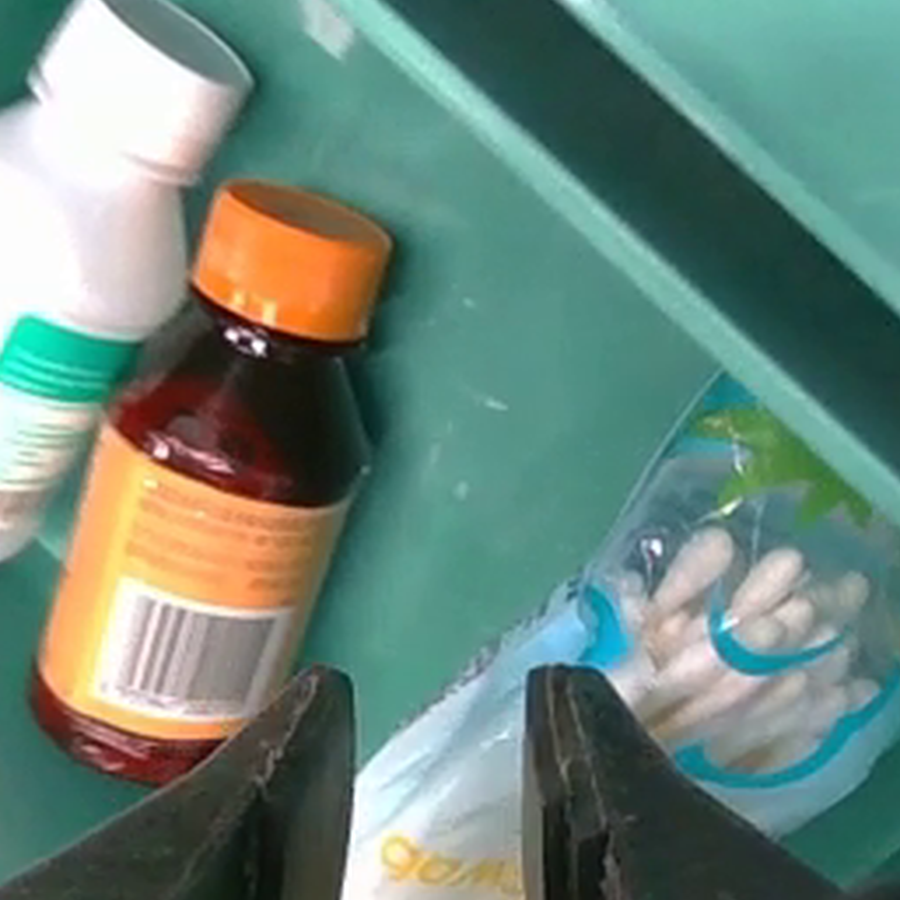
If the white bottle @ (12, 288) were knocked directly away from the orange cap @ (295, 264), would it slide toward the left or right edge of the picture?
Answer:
left
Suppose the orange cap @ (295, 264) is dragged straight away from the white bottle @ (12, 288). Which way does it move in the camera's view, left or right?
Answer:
right
